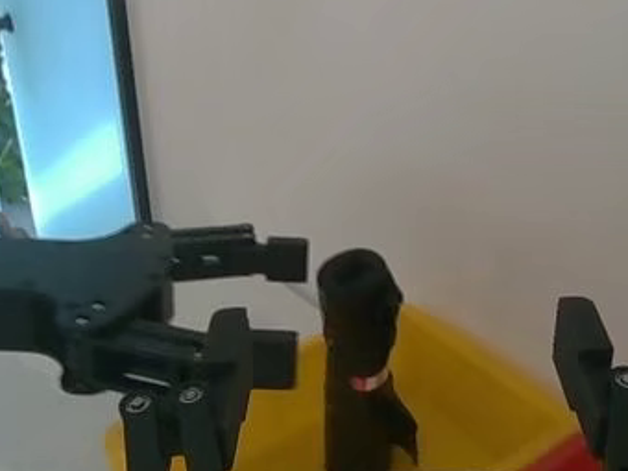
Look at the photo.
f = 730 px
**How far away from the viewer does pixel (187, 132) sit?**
0.82 meters

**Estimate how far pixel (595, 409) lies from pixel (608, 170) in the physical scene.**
0.28 meters

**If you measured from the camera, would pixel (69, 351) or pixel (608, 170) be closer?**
Pixel (69, 351)

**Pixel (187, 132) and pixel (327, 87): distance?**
0.28 meters

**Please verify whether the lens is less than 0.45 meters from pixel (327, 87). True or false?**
False

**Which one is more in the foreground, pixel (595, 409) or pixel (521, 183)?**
Pixel (595, 409)

